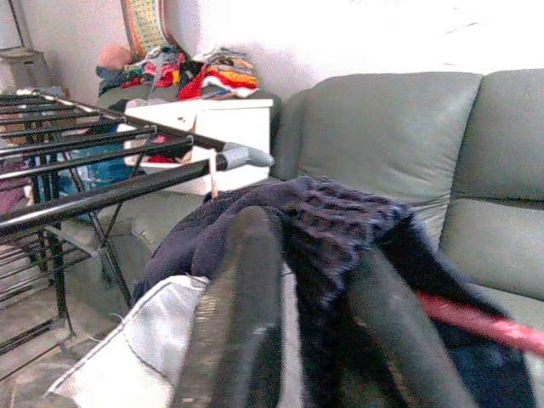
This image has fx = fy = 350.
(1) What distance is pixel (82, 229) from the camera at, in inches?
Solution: 36
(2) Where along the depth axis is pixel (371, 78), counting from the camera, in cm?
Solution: 99
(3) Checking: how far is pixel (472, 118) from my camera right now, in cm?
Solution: 89
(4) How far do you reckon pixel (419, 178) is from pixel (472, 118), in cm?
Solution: 21
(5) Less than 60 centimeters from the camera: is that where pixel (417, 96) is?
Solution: no
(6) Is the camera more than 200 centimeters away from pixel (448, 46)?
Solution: no
